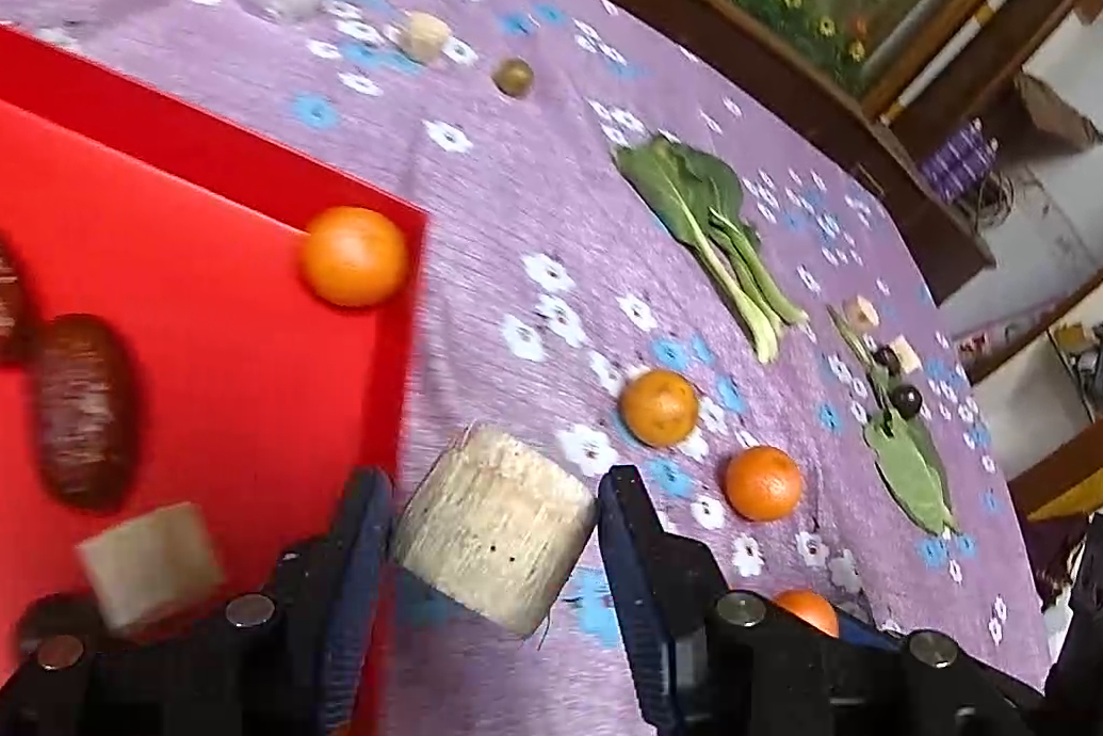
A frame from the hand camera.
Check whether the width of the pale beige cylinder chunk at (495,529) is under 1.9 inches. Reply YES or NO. YES
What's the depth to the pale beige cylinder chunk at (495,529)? 4 inches
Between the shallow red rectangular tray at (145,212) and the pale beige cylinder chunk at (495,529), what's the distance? 7 inches
